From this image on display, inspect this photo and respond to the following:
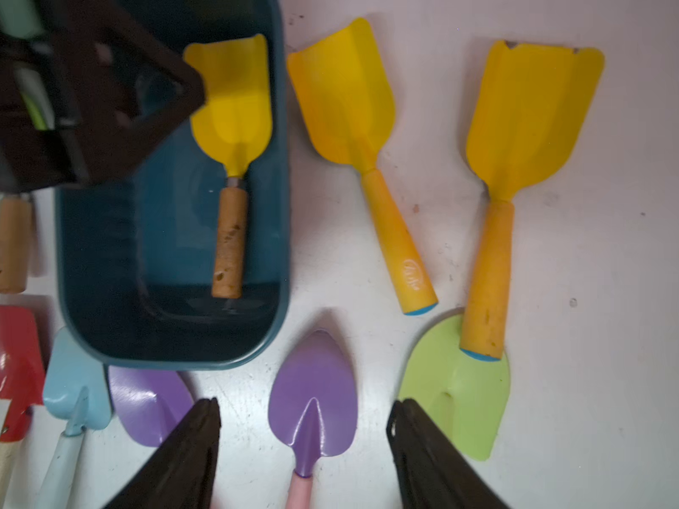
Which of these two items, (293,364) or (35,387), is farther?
(35,387)

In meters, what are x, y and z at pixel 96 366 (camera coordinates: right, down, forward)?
(-0.219, 0.094, 0.237)

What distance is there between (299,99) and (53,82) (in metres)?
0.158

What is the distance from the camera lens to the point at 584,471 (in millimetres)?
227

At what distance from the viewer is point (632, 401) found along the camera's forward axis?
0.226 m

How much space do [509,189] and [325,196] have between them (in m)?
0.136

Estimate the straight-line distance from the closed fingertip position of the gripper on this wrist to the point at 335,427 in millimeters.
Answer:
158

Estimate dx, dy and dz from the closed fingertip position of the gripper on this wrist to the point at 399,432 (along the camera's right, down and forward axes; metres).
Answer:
(0.028, 0.003, 0.000)

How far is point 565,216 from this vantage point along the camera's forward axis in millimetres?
228

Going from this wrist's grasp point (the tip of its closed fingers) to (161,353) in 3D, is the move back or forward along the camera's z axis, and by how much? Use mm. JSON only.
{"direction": "forward", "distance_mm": 90}

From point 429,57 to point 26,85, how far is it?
246mm

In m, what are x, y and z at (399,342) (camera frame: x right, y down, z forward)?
(0.047, 0.066, 0.234)

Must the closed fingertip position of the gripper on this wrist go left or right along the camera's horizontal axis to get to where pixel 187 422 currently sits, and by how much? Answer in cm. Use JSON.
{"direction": "left", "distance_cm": 3.5}

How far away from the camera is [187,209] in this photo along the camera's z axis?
9.33 inches

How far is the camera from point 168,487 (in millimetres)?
62

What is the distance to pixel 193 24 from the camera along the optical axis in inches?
8.48

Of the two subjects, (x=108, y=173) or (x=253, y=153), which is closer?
(x=108, y=173)

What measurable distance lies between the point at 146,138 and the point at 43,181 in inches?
1.75

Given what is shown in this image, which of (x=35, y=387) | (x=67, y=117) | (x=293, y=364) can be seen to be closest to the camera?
(x=67, y=117)

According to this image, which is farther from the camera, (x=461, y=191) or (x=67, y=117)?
(x=461, y=191)

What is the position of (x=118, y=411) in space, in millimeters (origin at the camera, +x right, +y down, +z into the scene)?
(-199, 132, 237)

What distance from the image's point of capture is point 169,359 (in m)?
0.178

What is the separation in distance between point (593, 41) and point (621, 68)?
26 millimetres

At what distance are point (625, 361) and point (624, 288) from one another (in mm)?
49

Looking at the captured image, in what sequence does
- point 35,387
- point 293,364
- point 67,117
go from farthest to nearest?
point 35,387 > point 293,364 > point 67,117

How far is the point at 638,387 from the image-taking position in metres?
0.225

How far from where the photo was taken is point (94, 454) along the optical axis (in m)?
0.246
